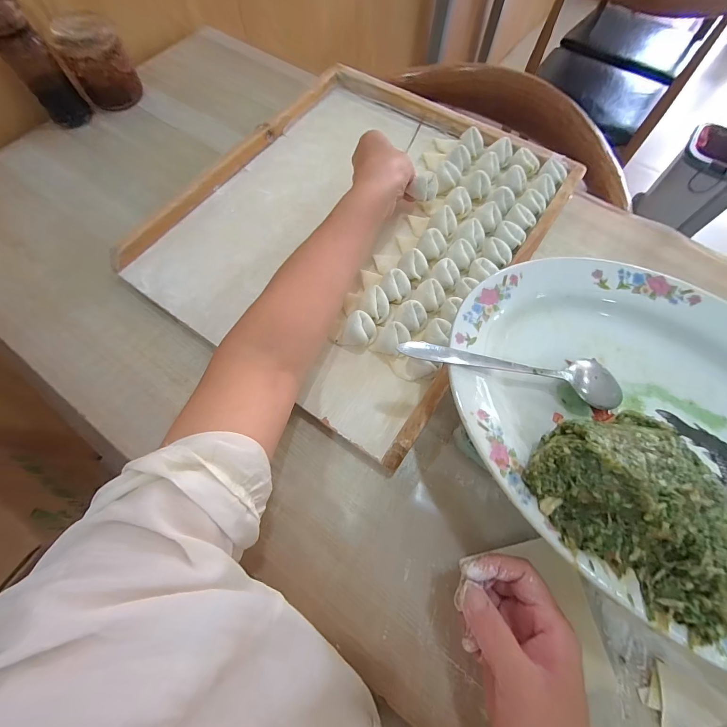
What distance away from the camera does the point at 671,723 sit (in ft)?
0.81

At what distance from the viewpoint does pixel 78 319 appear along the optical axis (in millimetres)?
373

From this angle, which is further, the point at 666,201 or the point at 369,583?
the point at 666,201

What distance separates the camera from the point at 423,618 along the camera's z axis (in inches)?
10.89

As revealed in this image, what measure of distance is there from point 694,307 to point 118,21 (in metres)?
0.89

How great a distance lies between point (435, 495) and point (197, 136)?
2.067ft

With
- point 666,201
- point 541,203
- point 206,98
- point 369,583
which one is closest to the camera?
point 369,583

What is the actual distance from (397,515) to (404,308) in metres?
0.20

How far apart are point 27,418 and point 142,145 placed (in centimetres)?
67.1

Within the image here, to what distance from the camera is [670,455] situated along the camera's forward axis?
20.2 cm

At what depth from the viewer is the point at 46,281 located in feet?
1.28

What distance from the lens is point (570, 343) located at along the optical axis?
0.28m

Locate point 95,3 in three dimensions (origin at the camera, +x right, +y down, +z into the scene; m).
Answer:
(-0.413, -0.556, 0.512)

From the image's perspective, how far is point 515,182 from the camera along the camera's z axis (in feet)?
1.34

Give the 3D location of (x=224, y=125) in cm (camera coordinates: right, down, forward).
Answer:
(-23.0, -39.5, 55.0)

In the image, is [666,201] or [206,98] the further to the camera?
[666,201]

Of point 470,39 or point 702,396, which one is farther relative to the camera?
point 470,39

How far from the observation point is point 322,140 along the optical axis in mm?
470

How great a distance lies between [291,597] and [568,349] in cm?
31.3

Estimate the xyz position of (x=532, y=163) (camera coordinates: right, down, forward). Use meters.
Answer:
(0.215, -0.253, 0.420)

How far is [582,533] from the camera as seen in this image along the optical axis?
197 millimetres

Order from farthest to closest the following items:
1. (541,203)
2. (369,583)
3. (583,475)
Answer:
(541,203)
(369,583)
(583,475)

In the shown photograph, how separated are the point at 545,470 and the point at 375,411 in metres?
0.16
